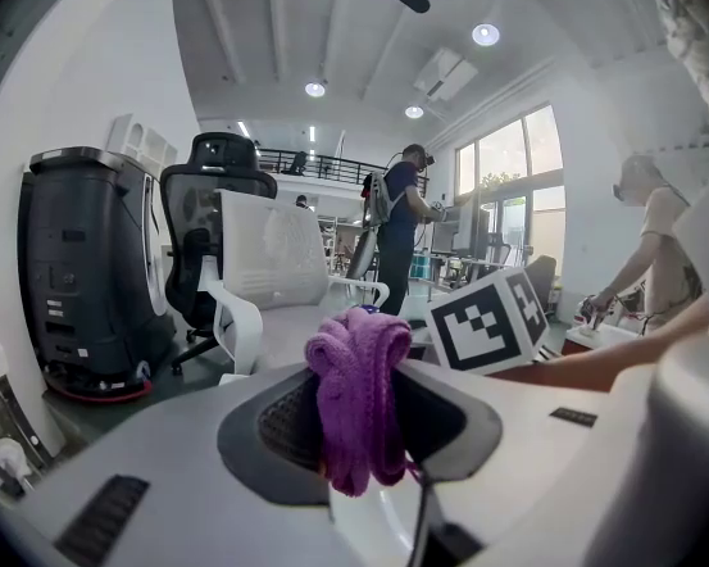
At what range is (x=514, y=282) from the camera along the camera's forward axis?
122 millimetres

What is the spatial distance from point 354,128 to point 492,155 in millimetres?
3736

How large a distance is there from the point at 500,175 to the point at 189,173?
17.482ft

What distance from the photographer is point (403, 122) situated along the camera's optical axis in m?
4.489

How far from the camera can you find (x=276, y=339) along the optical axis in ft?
1.681

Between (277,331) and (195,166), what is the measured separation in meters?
0.697

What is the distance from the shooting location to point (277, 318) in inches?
25.30

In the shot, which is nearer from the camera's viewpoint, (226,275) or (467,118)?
(226,275)

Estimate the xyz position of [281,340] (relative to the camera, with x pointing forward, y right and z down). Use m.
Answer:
(0.514, -0.202, 0.161)

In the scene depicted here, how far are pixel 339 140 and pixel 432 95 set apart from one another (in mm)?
3132

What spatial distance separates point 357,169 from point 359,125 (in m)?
1.334

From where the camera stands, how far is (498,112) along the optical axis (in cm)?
271.6

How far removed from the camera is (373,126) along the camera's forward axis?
450.6 cm

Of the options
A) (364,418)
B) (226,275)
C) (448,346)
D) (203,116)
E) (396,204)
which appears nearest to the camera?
(364,418)

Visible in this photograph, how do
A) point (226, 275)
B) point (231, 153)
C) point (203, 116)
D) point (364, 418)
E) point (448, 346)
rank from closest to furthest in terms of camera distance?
point (364, 418) → point (448, 346) → point (226, 275) → point (231, 153) → point (203, 116)

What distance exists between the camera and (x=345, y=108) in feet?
13.450

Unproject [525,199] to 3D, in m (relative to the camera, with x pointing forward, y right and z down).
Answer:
(3.012, 3.519, -1.652)

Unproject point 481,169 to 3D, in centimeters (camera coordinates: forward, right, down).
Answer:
(389.7, 321.6, -279.3)

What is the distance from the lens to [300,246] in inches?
31.03

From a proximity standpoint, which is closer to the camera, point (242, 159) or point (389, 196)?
point (242, 159)

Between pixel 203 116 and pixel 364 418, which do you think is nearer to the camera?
pixel 364 418

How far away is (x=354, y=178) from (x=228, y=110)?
4.024 meters

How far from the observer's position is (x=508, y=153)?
3109mm
